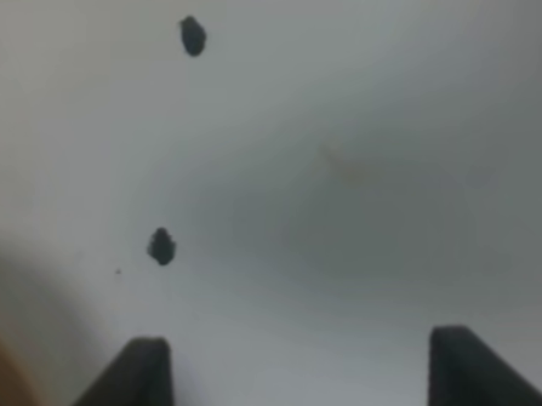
1. depth of the spot at pixel (290, 154)
1. 4.5 centimetres
2. 21.1 centimetres
3. 9.8 centimetres
2
2. Say the depth of the spot at pixel (12, 97).
1. 14.3 centimetres
2. 9.6 centimetres
3. 21.3 centimetres
3
3. What's the 3D distance the spot at pixel (131, 354) to the spot at pixel (210, 116)?
1. 36.7 centimetres
2. 20.4 centimetres
3. 11.3 centimetres
3
4. Tell me which of the spot at pixel (131, 354) and the spot at pixel (377, 131) sits nearer to the lens.
1. the spot at pixel (377, 131)
2. the spot at pixel (131, 354)
2
5. So how far away from us is the spot at pixel (508, 358) in this picture?
1. 20.4 centimetres
2. 32.1 centimetres
1
6. Depth reading at the spot at pixel (410, 155)?
1. 11.7 centimetres
2. 21.1 centimetres
2
